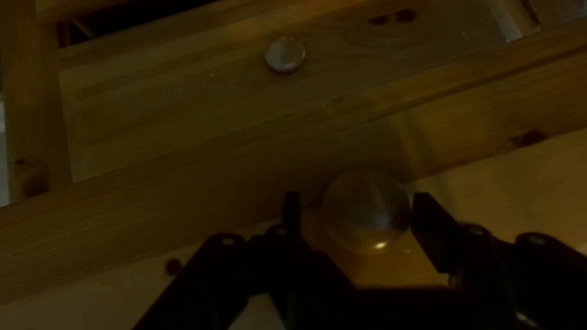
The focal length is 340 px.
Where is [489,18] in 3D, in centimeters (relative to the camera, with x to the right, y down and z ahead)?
(22.5, -17.2, 38.9)

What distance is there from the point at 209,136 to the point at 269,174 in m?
0.18

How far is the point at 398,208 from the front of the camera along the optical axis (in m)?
0.18

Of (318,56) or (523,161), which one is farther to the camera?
(318,56)

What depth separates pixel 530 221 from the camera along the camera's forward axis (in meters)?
0.18

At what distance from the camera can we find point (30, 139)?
0.36m

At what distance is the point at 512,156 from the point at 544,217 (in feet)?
0.12

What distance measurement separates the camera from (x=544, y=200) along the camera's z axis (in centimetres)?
18.6

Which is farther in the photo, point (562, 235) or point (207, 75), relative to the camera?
point (207, 75)

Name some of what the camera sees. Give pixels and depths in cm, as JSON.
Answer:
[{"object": "glossy round knob", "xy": [366, 213], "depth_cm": 17.7}, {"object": "wooden panel", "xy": [183, 105], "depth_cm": 37.7}]

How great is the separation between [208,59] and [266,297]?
299mm

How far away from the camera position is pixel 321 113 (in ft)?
0.69

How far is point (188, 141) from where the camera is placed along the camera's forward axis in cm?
36.6

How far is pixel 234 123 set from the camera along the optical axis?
369mm

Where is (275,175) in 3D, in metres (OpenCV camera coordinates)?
(-0.012, 0.005, 0.206)

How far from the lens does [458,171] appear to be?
196mm

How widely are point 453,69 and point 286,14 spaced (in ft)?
0.82
